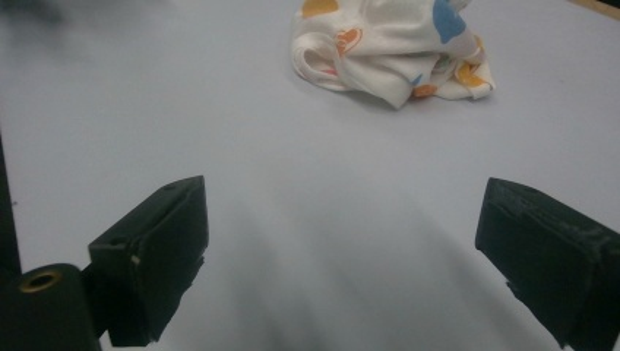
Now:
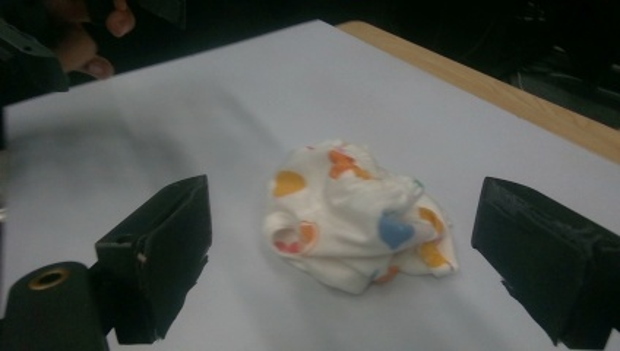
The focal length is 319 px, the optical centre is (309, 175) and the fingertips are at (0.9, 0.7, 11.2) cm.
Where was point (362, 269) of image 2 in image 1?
[407, 71]
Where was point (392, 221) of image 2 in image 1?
[448, 3]
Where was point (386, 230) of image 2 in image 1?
[441, 14]
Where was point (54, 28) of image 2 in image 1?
out of view
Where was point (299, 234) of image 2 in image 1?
[335, 45]
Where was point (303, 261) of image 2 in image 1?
[338, 76]
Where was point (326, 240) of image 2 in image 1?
[371, 36]
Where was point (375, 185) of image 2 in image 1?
out of view
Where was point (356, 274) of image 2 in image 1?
[399, 78]
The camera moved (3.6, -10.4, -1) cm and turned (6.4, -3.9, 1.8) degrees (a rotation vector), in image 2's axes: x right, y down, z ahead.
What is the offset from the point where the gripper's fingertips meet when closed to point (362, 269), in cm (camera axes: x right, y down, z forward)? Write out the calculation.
Same point in image 1: (407, 71)
Lens distortion: small
Corrected for the turn = (407, 71) rotated by (-6.4, 3.9, -1.8) degrees = (425, 104)
Disparity in y = 104 - 269 = -165 px
Pixels from centre = 104 - 175 = -71 px
Depth = (focal length * move down - pixels from centre * move ahead) / disparity = (319 * (-10.4) - (-71) * (-1)) / (-165) = (-3317.6 - 71) / (-165) = -3388.6 / (-165) = 20.5 cm
Right of the camera = (x - centre x) * depth / focal length = (362 - 309) * 20.5 / 319 = 3.4 cm
Down from the camera = (y - centre y) * depth / focal length = (269 - 175) * 20.5 / 319 = 6.0 cm
From the fingertips = (right, down, depth) - fingertips = (3.4, 6.0, 20.5) - (0.9, 0.7, 11.2) = (2.5, 5.3, 9.3) cm
Would the fingertips close on that exact spot? no
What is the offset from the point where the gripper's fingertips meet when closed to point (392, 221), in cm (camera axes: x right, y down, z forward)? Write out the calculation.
Same point in image 1: (448, 3)
Lens distortion: small
Corrected for the turn = (448, 3) rotated by (-6.4, 3.9, -1.8) degrees = (462, 38)
Disparity in y = 38 - 221 = -183 px
Pixels from centre = 38 - 175 = -137 px
Depth = (focal length * move down - pixels from centre * move ahead) / disparity = (319 * (-10.4) - (-137) * (-1)) / (-183) = (-3317.6 - 137) / (-183) = -3454.6 / (-183) = 18.9 cm
Right of the camera = (x - centre x) * depth / focal length = (392 - 309) * 18.9 / 319 = 4.9 cm
Down from the camera = (y - centre y) * depth / focal length = (221 - 175) * 18.9 / 319 = 2.7 cm
From the fingertips = (right, down, depth) - fingertips = (4.9, 2.7, 18.9) - (0.9, 0.7, 11.2) = (4.0, 2.0, 7.7) cm
Would the fingertips close on that exact spot? no
